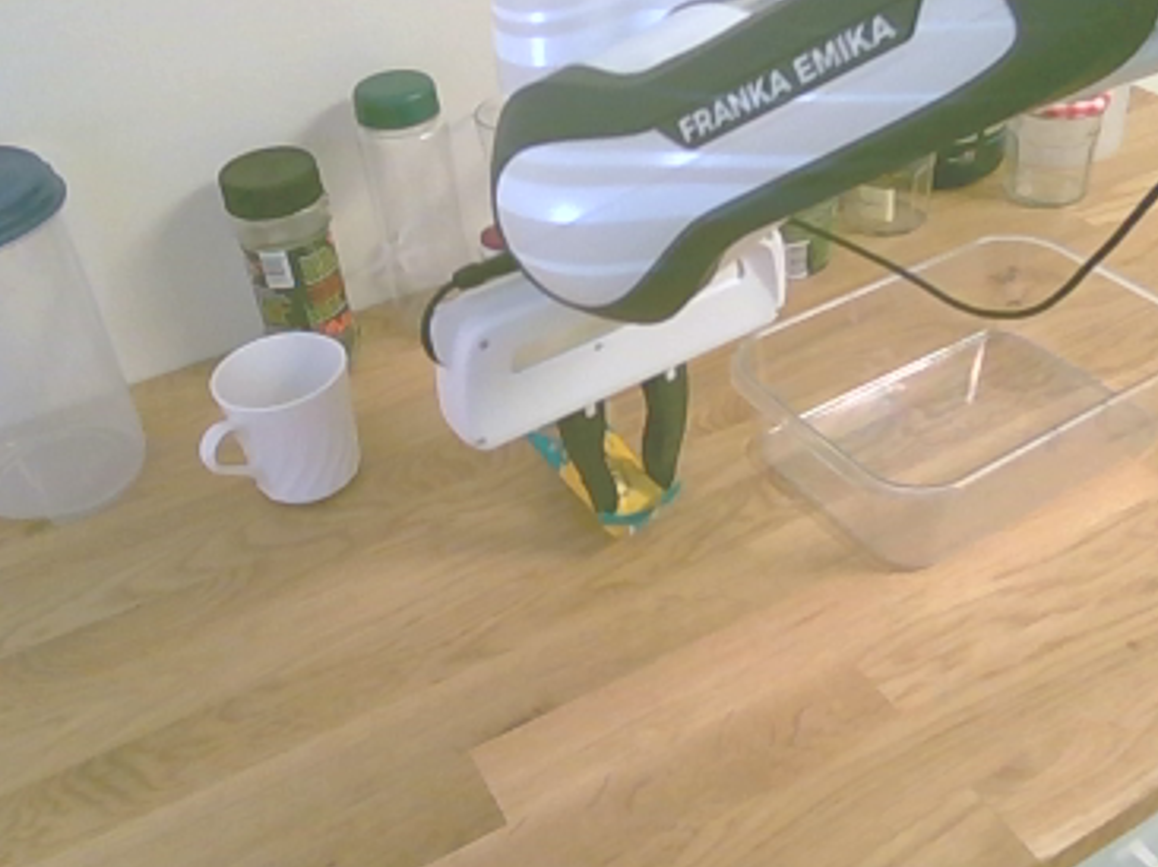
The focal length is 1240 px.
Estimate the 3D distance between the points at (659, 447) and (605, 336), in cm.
10.1
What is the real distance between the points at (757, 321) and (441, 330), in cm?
18.4
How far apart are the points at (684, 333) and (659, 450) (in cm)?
8.2
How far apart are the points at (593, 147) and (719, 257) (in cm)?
5.7
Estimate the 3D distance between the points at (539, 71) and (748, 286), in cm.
18.8
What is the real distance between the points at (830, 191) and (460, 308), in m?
0.249
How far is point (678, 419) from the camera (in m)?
0.698
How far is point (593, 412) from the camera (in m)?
0.658
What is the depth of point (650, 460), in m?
0.723
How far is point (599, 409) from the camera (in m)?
0.660
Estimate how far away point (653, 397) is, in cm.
68.5
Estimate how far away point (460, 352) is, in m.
0.587
